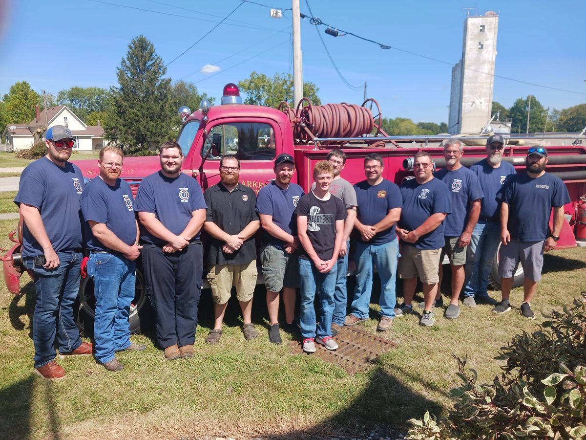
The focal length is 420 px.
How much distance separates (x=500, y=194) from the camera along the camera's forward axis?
4.70m

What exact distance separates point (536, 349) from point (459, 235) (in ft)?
10.2

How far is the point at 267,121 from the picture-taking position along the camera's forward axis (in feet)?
15.1

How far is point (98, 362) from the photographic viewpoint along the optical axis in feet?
12.2

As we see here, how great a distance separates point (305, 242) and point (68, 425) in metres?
2.25

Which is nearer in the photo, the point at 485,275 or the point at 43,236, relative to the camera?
the point at 43,236

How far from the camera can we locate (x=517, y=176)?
15.1 ft

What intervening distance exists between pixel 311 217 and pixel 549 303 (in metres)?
3.40

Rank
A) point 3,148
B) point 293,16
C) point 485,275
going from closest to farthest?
point 485,275
point 293,16
point 3,148

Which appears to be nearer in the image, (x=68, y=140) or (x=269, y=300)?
(x=68, y=140)

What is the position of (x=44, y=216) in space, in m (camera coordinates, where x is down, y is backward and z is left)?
(-0.03, -3.31, 1.97)

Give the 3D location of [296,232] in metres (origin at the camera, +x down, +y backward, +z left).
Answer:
(0.12, -4.01, -0.03)

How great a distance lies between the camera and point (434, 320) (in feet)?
15.1

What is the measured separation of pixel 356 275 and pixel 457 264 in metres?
1.22

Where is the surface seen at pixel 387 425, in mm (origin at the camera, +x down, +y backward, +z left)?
(1424, -2910, -654)

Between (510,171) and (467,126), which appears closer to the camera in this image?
(510,171)

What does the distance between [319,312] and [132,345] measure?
187 centimetres

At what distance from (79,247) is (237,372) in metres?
1.71

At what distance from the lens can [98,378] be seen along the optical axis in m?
3.49

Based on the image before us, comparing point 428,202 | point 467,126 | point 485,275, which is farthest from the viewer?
point 467,126

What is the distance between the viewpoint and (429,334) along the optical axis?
431 centimetres

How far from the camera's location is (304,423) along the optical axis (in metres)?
2.91

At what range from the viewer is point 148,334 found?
4.31m
